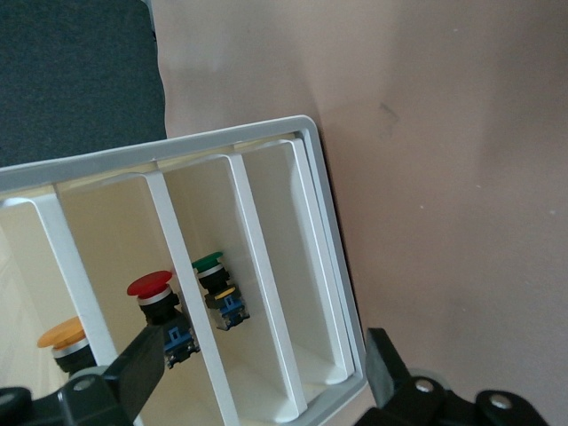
What's the sideways correction so the jaws line up with the red-capped button @ (148, 287)? I'd say 4.1in left.
How far away from the fingertips is the green-capped button @ (208, 261)? 8.2in.
State the distance between the gripper fingertips and the orange-capped button @ (60, 335). About 6.5in from the orange-capped button @ (60, 335).
Along the approach direction, how far must the gripper still advance to reach the red-capped button @ (148, 287)? Around 4.8in to go.
